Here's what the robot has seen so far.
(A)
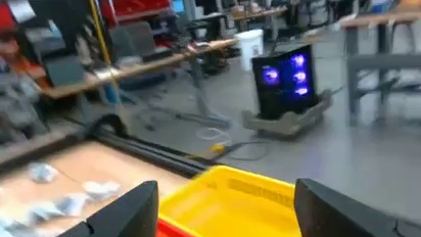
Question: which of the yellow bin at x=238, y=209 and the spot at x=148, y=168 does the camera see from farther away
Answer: the spot at x=148, y=168

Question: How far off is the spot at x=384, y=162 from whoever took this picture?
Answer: 2.14 metres

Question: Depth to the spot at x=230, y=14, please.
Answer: 6.17 metres

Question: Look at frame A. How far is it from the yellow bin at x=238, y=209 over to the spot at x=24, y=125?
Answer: 2.26 metres

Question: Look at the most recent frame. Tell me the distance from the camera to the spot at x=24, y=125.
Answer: 2.22 metres

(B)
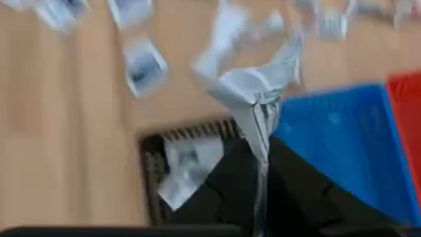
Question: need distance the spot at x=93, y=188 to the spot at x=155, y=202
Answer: 0.08 metres

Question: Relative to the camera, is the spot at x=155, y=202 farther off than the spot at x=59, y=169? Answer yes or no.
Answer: no

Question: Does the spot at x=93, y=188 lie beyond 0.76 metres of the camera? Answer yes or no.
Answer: no

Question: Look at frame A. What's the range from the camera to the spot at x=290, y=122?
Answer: 2.65 metres

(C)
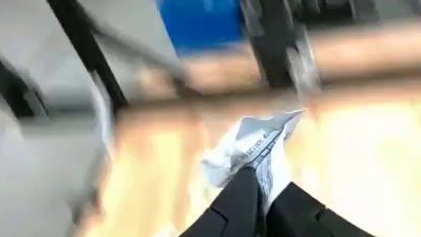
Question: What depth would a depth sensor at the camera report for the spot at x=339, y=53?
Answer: 0.77 metres

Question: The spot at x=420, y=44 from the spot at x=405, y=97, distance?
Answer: 0.18 metres

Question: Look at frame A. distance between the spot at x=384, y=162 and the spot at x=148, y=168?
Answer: 2.00 metres

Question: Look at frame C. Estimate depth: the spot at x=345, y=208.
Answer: 0.50 metres

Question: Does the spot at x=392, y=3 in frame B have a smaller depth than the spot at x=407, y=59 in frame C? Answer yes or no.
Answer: yes

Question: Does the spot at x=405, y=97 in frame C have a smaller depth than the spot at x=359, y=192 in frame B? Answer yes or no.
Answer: no

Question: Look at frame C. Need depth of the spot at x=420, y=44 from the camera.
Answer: 0.73 metres

